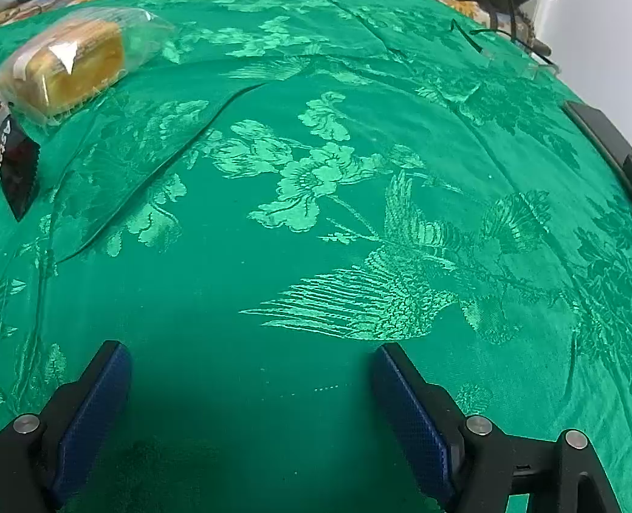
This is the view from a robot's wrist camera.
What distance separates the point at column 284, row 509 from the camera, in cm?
Its depth is about 9.2 cm.
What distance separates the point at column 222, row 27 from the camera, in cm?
Its depth is about 30.4 cm.
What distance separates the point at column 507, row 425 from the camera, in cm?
Its depth is about 11.5 cm.
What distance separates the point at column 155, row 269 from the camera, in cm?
Its depth is about 13.5 cm.
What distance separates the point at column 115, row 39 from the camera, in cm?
Its depth is about 19.5 cm.
